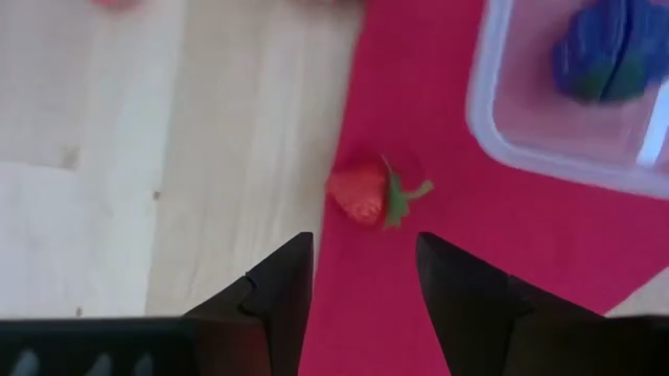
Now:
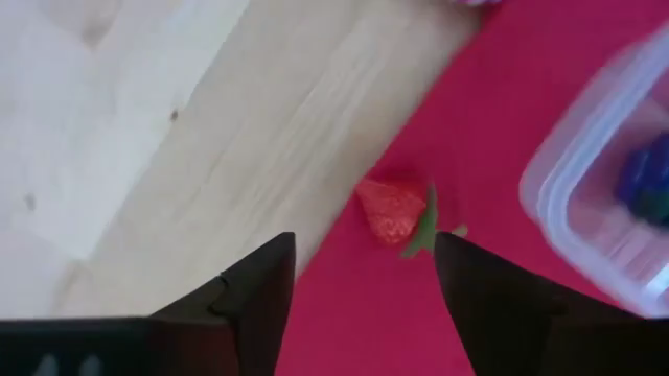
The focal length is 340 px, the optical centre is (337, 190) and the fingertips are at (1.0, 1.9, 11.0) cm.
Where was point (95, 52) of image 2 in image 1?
[77, 172]
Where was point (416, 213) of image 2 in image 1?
[379, 189]
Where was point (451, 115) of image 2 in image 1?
[377, 93]
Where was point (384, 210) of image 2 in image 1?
[353, 197]
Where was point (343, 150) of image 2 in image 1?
[302, 162]
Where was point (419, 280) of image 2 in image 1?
[403, 251]
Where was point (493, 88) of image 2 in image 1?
[403, 54]
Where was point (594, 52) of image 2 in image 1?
out of view
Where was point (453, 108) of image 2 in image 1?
[375, 86]
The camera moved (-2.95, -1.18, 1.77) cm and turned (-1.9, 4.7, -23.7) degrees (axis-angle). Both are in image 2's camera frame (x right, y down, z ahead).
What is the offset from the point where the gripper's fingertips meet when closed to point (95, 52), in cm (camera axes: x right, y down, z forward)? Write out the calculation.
In image 1: (77, 172)
Lens distortion: small
With the camera's turn undone = (77, 172) rotated by (1.9, -4.7, 23.7) degrees = (63, 42)
Disparity in x = 63 - 95 = -32 px
Pixels from centre = 63 - 337 = -274 px
Depth = (focal length × move right - pixels from centre × move ahead) / disparity = (340 × (-2.95) - (-274) × 1.77) / (-32) = (-1003 - (-484.98)) / (-32) = -518.02 / (-32) = 16.2 cm
Right of the camera ≈ -11.7 cm
Down from the camera ≈ -6.7 cm
Offset = (right, down, depth) - fingertips = (-11.7, -6.7, 16.2) - (1.0, 1.9, 11.0) = (-12.7, -8.6, 5.2) cm
Would the fingertips close on that exact spot? no
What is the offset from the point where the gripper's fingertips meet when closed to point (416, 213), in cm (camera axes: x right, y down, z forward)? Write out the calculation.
In image 1: (379, 189)
Lens distortion: small
With the camera's turn undone = (379, 189) rotated by (1.9, -4.7, 23.7) degrees = (351, 189)
Disparity in x = 351 - 416 = -65 px
Pixels from centre = 351 - 337 = 14 px
Depth = (focal length × move right - pixels from centre × move ahead) / disparity = (340 × (-2.95) - 14 × 1.77) / (-65) = (-1003 - 24.78) / (-65) = -1027.78 / (-65) = 15.8 cm
Right of the camera = (x - centre x) × depth / focal length = (416 - 337) × 15.8 / 340 = 3.7 cm
Down from the camera = (y - centre y) × depth / focal length = (213 - 190) × 15.8 / 340 = 1.1 cm
Offset = (right, down, depth) - fingertips = (3.7, 1.1, 15.8) - (1.0, 1.9, 11.0) = (2.7, -0.8, 4.8) cm
Would the fingertips close on that exact spot? no
